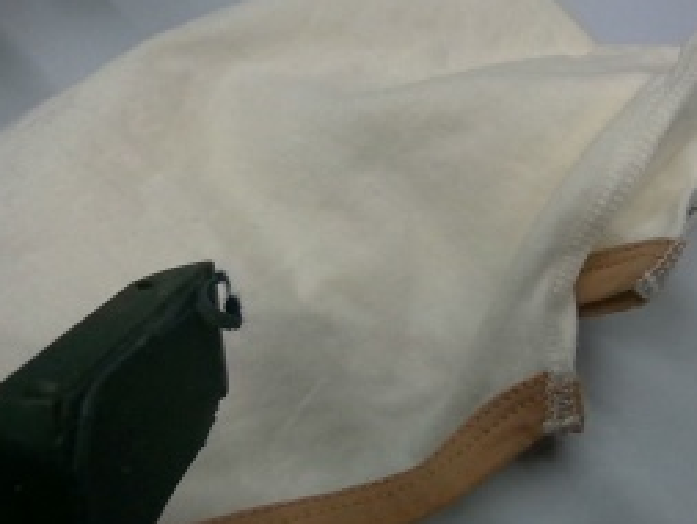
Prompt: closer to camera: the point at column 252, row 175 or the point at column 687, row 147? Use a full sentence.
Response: Depth-wise, of the point at column 252, row 175 and the point at column 687, row 147, the nearer is the point at column 687, row 147.

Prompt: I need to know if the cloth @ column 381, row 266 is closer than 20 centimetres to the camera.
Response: Yes

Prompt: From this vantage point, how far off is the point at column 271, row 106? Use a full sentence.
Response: In this image, the depth of the point at column 271, row 106 is roughly 16.2 centimetres.

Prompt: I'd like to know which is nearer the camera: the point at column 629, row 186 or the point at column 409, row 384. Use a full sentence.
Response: In the comparison between the point at column 629, row 186 and the point at column 409, row 384, the closer to the camera is the point at column 629, row 186.

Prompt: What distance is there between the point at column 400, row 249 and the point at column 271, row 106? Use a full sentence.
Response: Between the point at column 400, row 249 and the point at column 271, row 106, the distance is 5.2 centimetres.

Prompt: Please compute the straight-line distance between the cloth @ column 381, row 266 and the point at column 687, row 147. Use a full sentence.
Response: As the crow flies, the cloth @ column 381, row 266 to the point at column 687, row 147 is 7.7 centimetres.

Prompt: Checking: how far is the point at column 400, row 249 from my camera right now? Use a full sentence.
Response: The distance between the lens and the point at column 400, row 249 is 14.8 centimetres.

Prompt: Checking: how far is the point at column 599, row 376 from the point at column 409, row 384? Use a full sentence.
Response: From the point at column 599, row 376 to the point at column 409, row 384 it is 4.5 centimetres.

